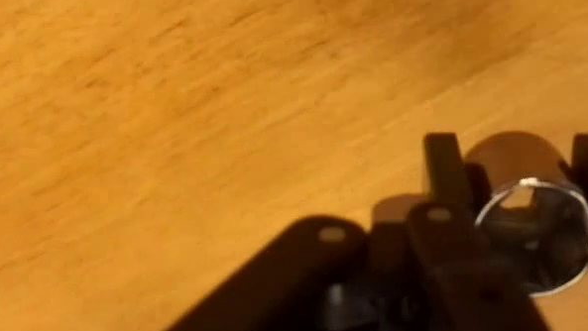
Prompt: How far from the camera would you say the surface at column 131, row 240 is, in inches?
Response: 9.3

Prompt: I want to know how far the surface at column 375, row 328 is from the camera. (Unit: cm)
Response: 12.0

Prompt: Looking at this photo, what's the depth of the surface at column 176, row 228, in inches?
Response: 9.1

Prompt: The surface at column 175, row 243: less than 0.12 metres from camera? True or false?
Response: false

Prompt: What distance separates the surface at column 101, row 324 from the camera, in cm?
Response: 25.0

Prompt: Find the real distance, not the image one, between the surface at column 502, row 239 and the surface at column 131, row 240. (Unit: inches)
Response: 5.0

